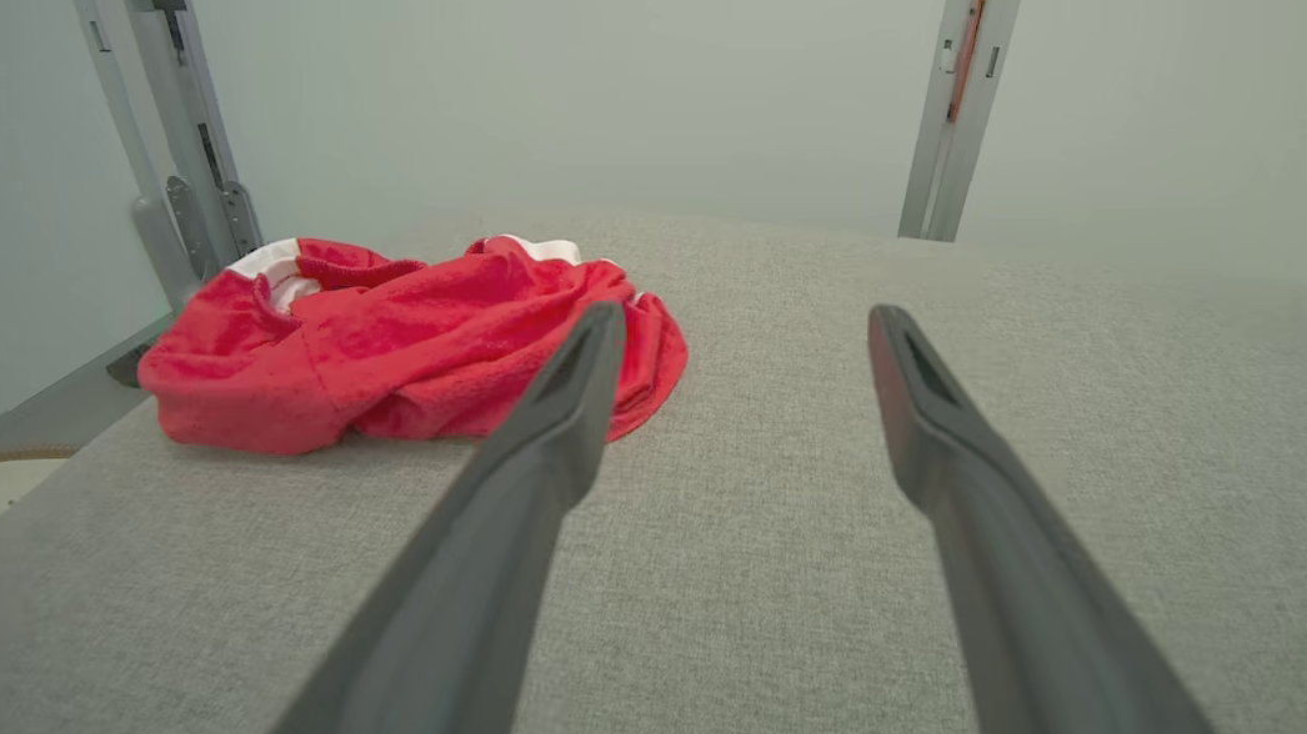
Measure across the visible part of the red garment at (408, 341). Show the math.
Actual size ≈ 26.2 cm
Opposite edges: (148, 352), (678, 330)
Size in pixels = √((678 − 148)² + (352 − 330)²) = 530 px
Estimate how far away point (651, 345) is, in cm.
31.0
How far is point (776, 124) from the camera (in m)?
0.808
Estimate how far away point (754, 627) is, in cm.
21.6
